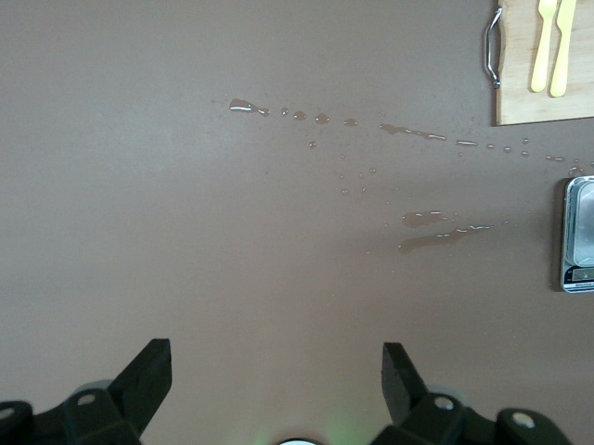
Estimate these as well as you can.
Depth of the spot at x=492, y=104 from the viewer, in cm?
I'd say 57.9 cm.
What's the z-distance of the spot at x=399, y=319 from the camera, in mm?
The spot at x=399, y=319 sits about 657 mm away.
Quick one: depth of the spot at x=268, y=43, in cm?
Roughly 56.0 cm.
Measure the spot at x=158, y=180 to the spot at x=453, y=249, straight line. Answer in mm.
522 mm or so.
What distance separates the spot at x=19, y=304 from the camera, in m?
The camera is 0.646 m from the spot at x=19, y=304.
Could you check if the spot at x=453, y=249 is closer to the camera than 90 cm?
yes
